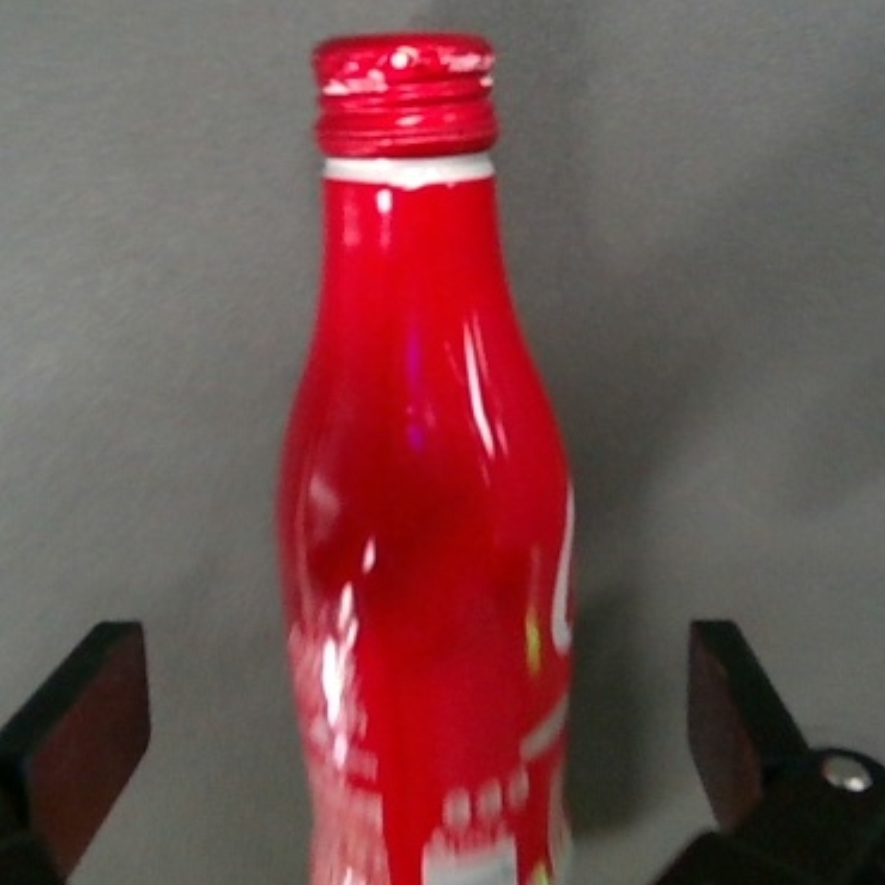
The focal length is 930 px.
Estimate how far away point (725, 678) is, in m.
0.117
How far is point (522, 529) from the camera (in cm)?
14.1
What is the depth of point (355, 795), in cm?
14.5
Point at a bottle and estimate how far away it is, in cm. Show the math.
Location: (424, 486)
Opposite edges: (283, 464), (565, 464)
Apparent size = 565 - 283 = 282 px
Real size ≈ 4.5 cm
Depth = focal length × real size / apparent size = 930 × 4.5 / 282 = 14.8 cm
